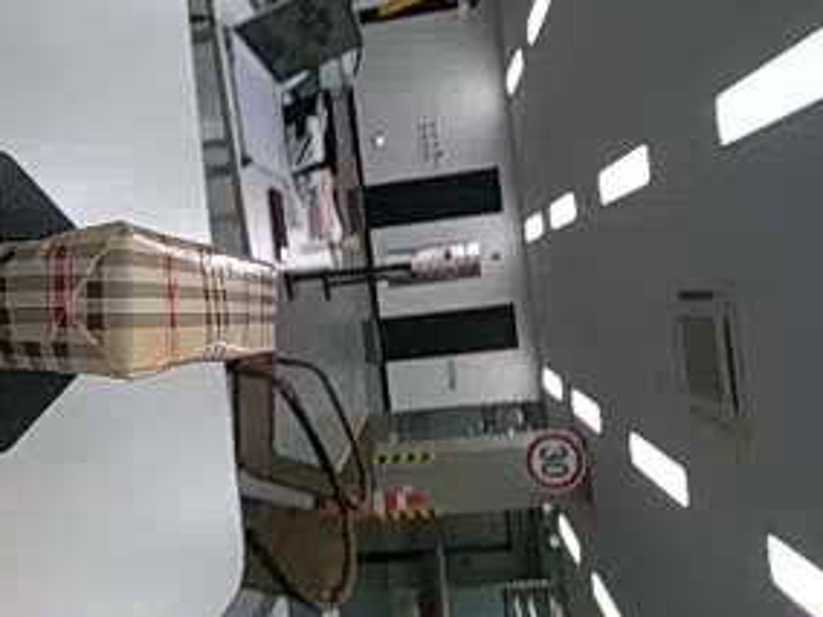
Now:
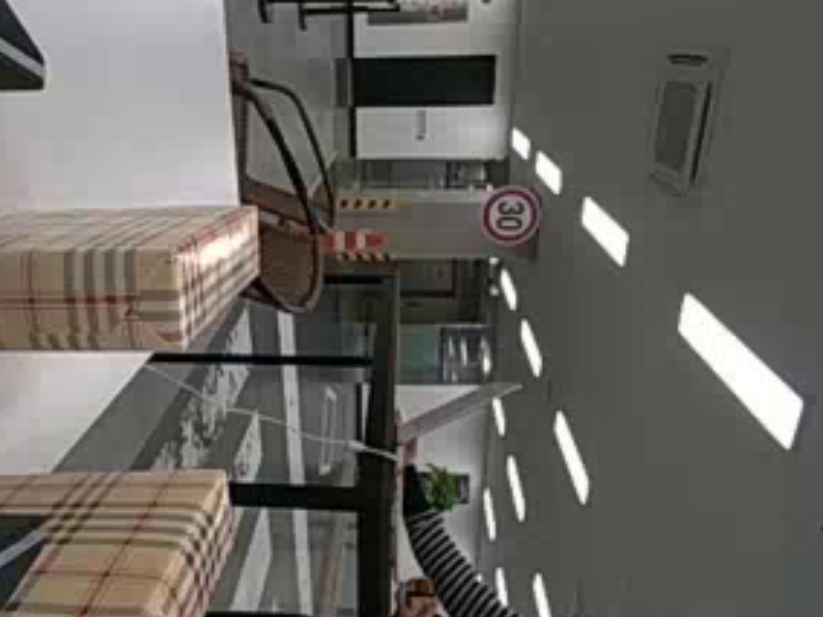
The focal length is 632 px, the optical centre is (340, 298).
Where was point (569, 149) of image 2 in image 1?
[603, 385]
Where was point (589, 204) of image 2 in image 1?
[636, 439]
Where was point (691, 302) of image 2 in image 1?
[777, 546]
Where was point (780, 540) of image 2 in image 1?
out of view
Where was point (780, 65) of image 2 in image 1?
[789, 295]
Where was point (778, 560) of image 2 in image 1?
out of view
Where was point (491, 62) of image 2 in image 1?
[509, 309]
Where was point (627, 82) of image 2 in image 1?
[644, 319]
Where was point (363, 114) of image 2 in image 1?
[393, 368]
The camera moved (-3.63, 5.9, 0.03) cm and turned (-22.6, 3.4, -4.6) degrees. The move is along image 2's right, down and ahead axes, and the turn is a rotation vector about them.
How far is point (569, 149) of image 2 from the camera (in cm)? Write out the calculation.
Match in image 1: (603, 385)
Lens distortion: small
Corrected for the turn = (603, 385) rotated by (22.6, -3.4, 4.6) degrees = (566, 152)
Shift in x = 566 - 569 = -3 px, too small to triangulate
Depth ≈ 677.1 cm
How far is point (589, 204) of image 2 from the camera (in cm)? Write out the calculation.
Match in image 1: (636, 439)
Lens distortion: small
Corrected for the turn = (636, 439) rotated by (22.6, -3.4, 4.6) degrees = (585, 207)
Shift in x = 585 - 589 = -4 px, too small to triangulate
Depth ≈ 595.2 cm
